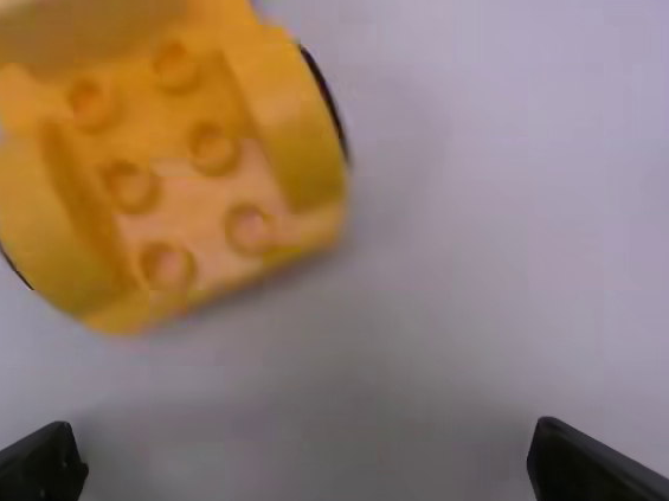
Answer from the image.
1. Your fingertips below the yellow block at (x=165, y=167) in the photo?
yes
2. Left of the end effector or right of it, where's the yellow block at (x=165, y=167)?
left
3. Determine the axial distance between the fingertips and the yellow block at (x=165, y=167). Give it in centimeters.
0.9 centimeters
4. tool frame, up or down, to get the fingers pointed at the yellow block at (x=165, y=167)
up
